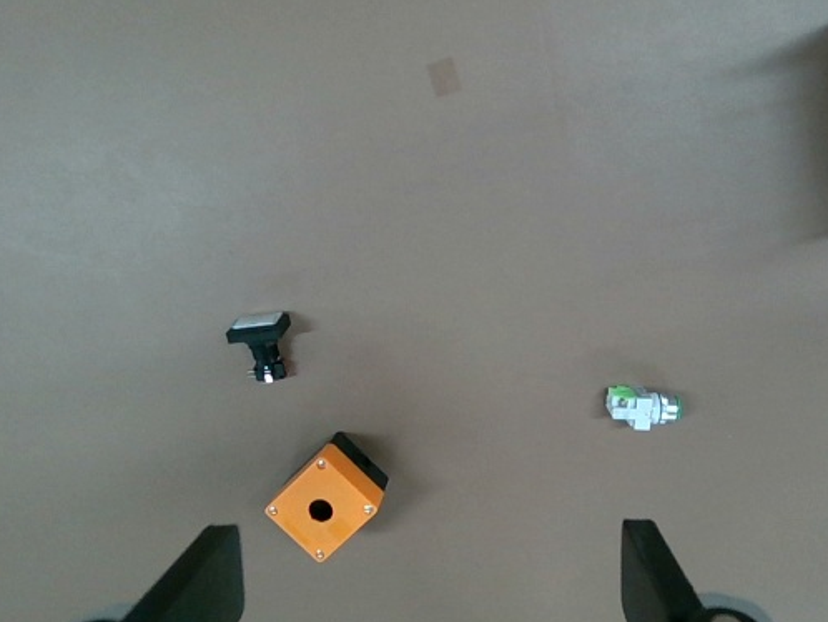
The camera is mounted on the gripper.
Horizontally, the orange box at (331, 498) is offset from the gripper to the left.
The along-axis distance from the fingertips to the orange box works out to 39.1 centimeters.
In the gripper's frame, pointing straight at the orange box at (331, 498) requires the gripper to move down.
